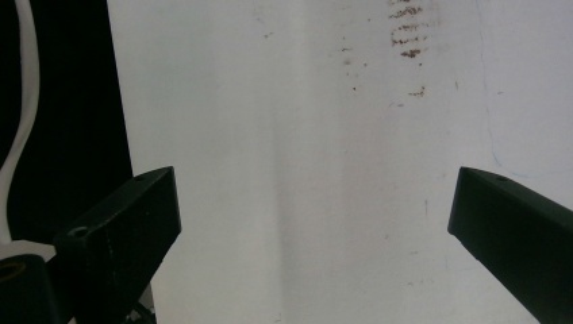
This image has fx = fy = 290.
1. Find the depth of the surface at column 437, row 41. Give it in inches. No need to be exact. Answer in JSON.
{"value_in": 10}
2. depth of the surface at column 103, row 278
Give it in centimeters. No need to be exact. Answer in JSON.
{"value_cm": 6}
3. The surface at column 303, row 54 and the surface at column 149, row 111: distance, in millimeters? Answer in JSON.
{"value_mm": 132}
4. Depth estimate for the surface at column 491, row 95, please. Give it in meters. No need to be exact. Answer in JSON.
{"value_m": 0.25}
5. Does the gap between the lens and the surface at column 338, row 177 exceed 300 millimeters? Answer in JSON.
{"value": false}
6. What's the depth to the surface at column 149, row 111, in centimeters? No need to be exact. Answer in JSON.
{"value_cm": 23}
